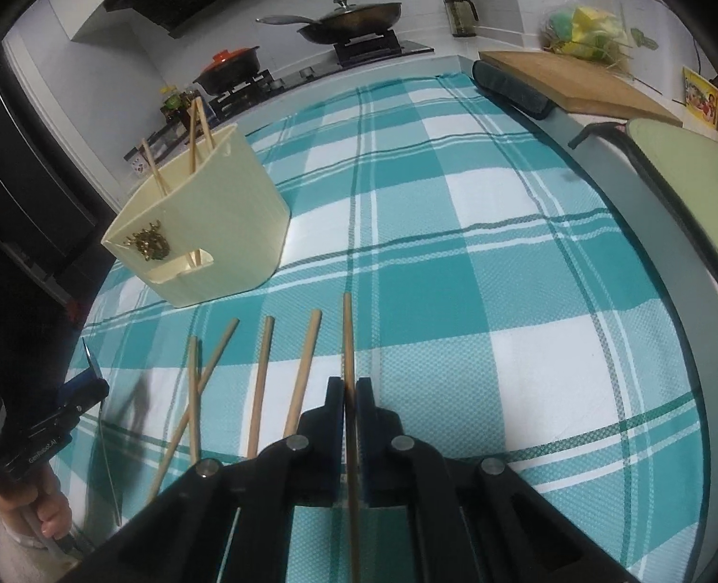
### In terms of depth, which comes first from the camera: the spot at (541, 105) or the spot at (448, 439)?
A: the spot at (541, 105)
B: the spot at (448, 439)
B

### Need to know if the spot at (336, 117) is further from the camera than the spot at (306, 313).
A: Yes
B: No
A

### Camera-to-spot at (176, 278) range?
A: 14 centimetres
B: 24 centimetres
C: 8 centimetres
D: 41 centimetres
B

